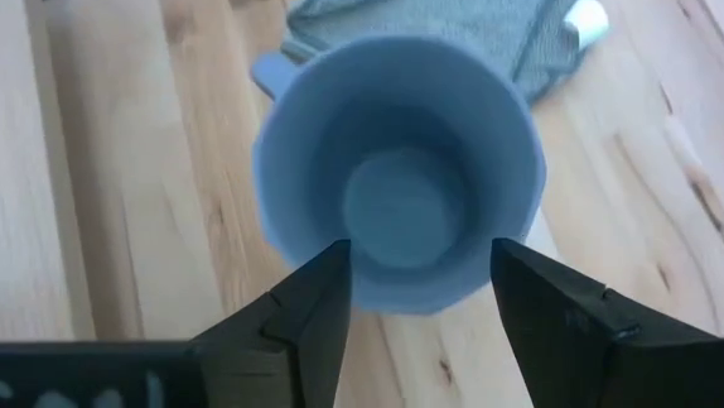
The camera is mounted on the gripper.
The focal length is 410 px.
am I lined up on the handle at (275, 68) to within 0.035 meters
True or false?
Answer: False.
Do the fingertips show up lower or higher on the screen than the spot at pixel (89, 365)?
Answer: Higher.
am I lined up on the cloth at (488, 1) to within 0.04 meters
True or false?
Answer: False.
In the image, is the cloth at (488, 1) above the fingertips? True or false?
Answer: True.
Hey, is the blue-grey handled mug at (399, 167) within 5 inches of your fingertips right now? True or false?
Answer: True.
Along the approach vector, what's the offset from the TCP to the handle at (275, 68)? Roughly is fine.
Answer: 6 centimeters.
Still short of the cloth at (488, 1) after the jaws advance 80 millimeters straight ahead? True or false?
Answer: True.
